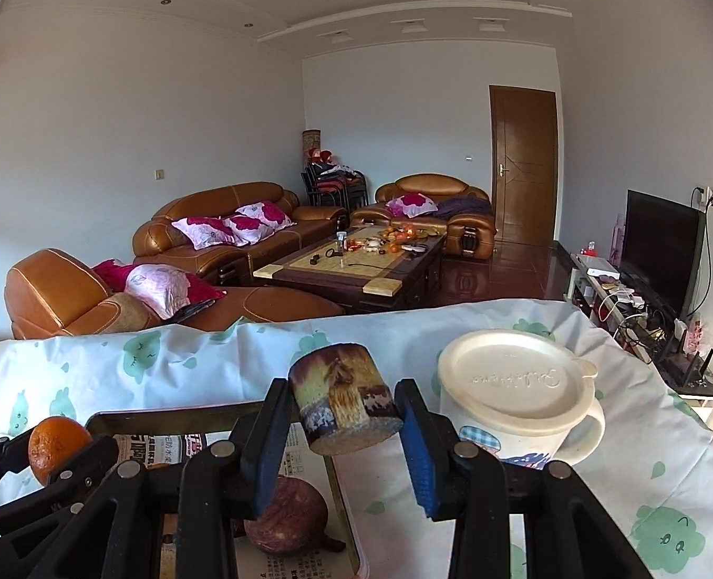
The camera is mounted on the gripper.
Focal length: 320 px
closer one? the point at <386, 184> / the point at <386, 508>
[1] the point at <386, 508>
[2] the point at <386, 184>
1

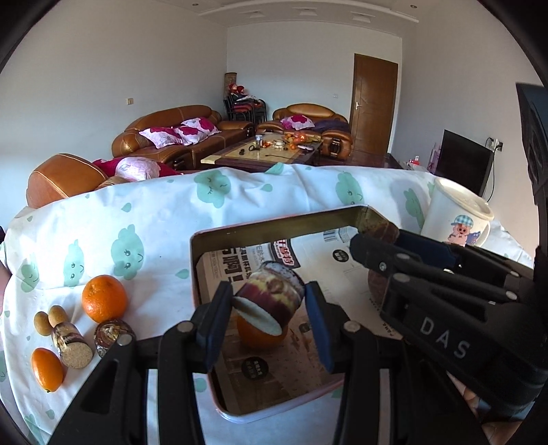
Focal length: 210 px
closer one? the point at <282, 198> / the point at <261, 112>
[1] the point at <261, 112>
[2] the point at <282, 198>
2

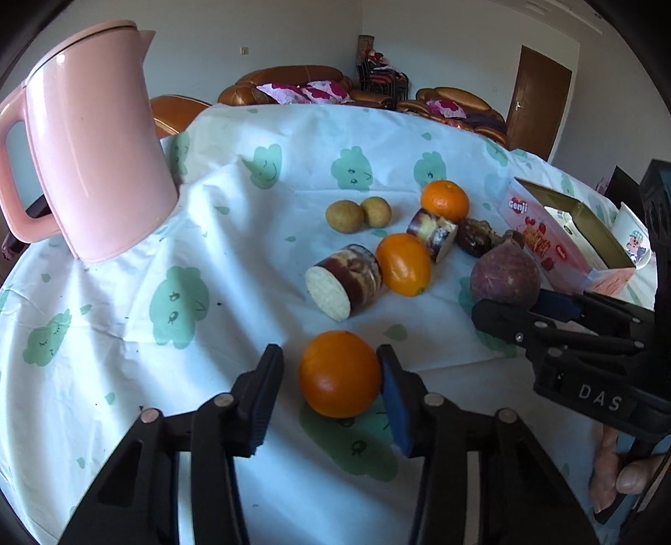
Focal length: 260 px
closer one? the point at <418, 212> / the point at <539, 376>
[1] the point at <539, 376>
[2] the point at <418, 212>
1

